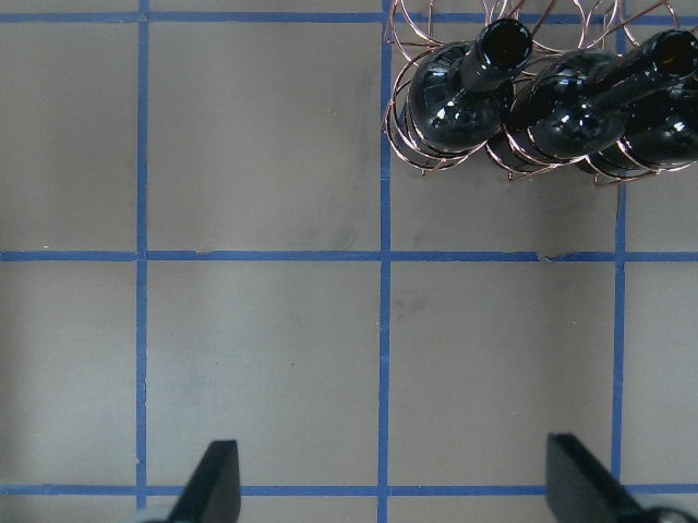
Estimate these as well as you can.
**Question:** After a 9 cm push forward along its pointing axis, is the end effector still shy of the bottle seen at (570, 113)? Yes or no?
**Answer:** Yes.

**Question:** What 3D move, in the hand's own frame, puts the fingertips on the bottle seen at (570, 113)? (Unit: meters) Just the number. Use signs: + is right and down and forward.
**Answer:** 0.134, -0.141, 0.190

